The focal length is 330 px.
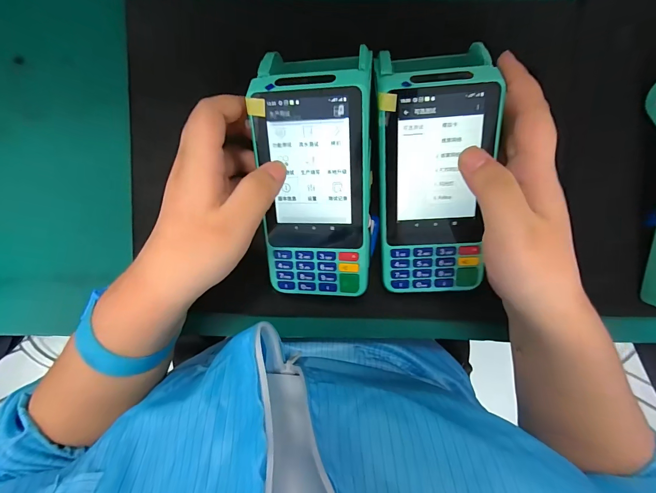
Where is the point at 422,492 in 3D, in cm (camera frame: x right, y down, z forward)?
(4.4, 11.4, 15.3)

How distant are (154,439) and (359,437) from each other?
0.111 metres

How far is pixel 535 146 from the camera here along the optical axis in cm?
18.2

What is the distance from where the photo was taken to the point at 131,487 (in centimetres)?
16.0

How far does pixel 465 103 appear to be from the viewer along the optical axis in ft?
0.655

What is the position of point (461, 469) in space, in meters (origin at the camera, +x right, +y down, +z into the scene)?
(0.064, 0.106, 0.158)

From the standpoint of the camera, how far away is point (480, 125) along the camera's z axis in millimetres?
203

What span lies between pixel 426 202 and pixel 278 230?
0.341ft

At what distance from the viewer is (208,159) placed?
0.186m

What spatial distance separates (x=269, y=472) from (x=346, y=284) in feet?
0.425

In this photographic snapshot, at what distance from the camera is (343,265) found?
0.233m

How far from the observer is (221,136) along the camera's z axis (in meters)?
0.195

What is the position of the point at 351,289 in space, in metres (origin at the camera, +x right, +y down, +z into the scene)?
(0.017, 0.031, 0.239)

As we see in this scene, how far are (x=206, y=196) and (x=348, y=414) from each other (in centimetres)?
14.1

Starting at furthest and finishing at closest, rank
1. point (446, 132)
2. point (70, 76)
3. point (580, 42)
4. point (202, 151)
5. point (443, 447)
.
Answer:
point (70, 76) > point (580, 42) > point (446, 132) > point (202, 151) > point (443, 447)

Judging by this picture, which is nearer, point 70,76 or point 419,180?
point 419,180

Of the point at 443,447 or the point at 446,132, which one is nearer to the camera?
the point at 443,447

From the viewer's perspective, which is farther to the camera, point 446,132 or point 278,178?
point 446,132

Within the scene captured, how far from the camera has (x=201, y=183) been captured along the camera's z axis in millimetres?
182

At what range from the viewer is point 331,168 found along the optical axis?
21.0 centimetres

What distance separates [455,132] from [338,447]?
7.53 inches

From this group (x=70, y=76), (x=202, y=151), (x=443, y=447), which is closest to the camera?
(x=443, y=447)

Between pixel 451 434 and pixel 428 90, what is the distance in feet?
0.629
